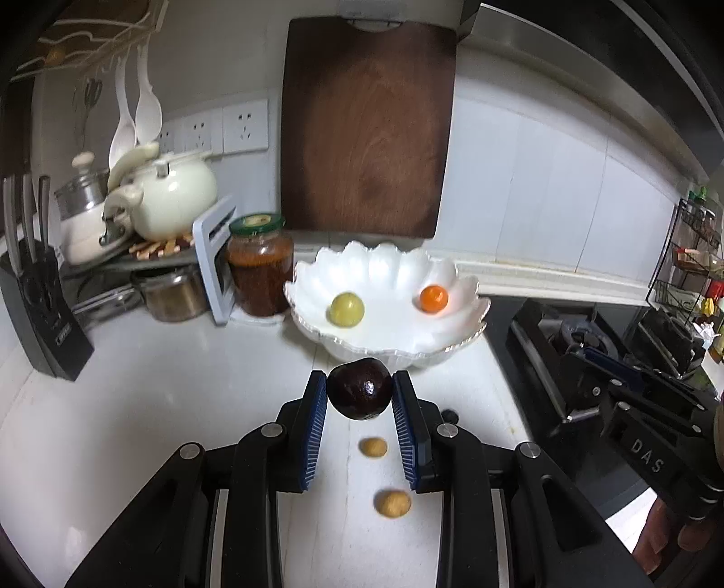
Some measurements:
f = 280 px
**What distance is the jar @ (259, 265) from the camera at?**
The jar @ (259, 265) appears at a camera distance of 35.2 centimeters.

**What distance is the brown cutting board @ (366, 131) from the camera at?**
The brown cutting board @ (366, 131) appears at a camera distance of 36.5 centimeters.

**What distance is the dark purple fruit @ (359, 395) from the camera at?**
The dark purple fruit @ (359, 395) appears at a camera distance of 11.0 centimeters.

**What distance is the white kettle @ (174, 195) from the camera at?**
The white kettle @ (174, 195) appears at a camera distance of 30.2 centimeters.

